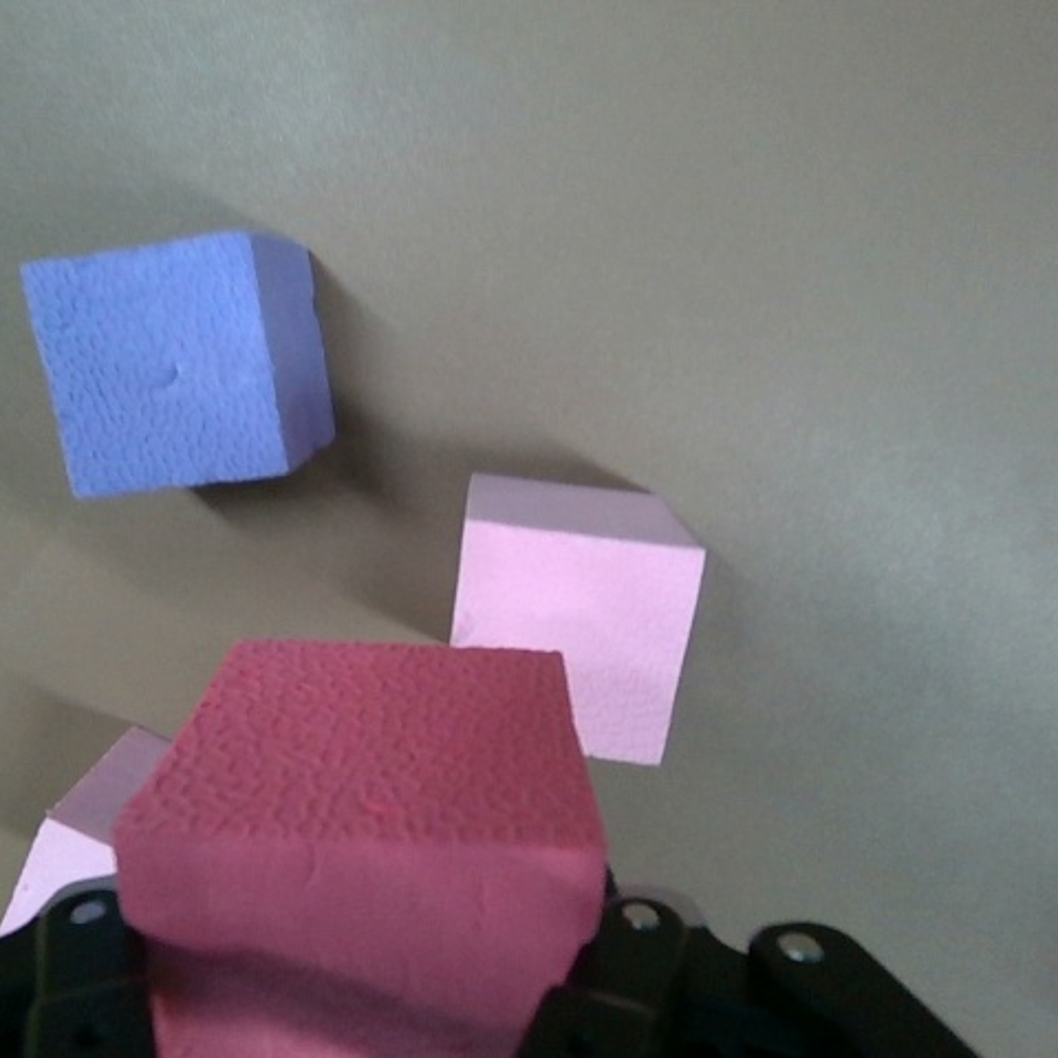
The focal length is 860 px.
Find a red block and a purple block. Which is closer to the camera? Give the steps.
Red block: at (364, 814), depth ~ 10.4 cm
Purple block: at (179, 347), depth ~ 20.8 cm
Compare the depths: 10.4 < 20.8
Closer to the camera: red block
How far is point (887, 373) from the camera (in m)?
0.254
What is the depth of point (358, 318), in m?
0.262
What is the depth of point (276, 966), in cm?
10.4
